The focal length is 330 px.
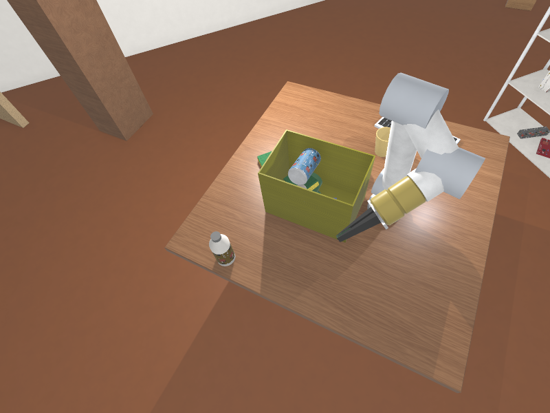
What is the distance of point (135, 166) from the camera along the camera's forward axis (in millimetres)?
2356

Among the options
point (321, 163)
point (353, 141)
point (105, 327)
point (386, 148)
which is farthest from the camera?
point (105, 327)

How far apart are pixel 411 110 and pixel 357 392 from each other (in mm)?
1338

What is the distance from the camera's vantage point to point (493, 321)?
160.4cm

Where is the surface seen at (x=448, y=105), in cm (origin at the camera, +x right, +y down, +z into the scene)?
(128.7, -74.7, 243.7)

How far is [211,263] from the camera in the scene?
1085 mm

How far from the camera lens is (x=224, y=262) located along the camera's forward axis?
1050 mm

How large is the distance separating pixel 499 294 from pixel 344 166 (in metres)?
1.223

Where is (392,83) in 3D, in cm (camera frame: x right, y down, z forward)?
(23.1, -24.2, 64.8)

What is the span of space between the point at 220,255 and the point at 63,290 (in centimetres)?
139.4

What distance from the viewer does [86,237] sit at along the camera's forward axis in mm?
2060

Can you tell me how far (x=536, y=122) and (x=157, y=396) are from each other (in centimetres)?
286.9

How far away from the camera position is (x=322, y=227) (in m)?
1.076

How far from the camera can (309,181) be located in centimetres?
109.4

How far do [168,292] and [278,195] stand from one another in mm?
1106

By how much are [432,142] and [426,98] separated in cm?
8.6

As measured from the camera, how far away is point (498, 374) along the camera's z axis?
148.1cm

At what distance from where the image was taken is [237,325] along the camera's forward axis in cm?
169.0

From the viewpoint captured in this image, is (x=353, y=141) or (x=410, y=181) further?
(x=353, y=141)

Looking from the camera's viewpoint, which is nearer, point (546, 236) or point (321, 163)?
point (321, 163)

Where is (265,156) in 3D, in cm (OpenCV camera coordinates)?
(-3.6, -19.5, 128.6)

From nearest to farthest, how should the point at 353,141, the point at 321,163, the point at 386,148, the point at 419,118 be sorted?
the point at 419,118 → the point at 321,163 → the point at 386,148 → the point at 353,141

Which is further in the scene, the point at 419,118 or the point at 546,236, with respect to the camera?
the point at 546,236
